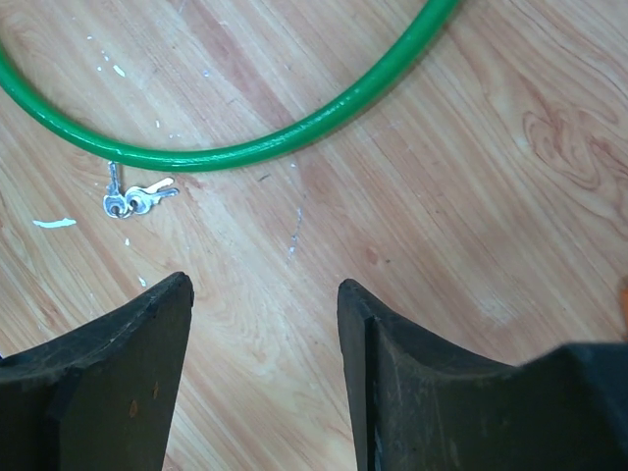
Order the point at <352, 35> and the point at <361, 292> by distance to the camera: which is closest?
point at <361, 292>
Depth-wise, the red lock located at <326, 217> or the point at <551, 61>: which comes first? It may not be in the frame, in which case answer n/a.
n/a
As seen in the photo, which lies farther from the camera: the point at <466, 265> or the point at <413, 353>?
point at <466, 265>
